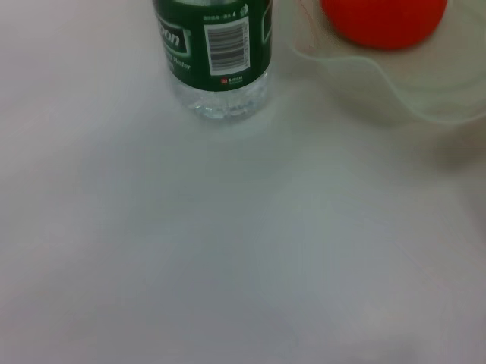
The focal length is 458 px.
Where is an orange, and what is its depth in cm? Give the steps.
Position in the image: (383, 21)
Endpoints: (331, 25), (437, 25)
Size in the image = 437 - 331 = 106 px
Actual size ≈ 6.5 cm
Depth = focal length × actual size / size in the image = 458 × 6.5 / 106 = 28.1 cm
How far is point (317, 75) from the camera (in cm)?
29.1
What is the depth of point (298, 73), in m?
0.293
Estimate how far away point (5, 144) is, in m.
0.269
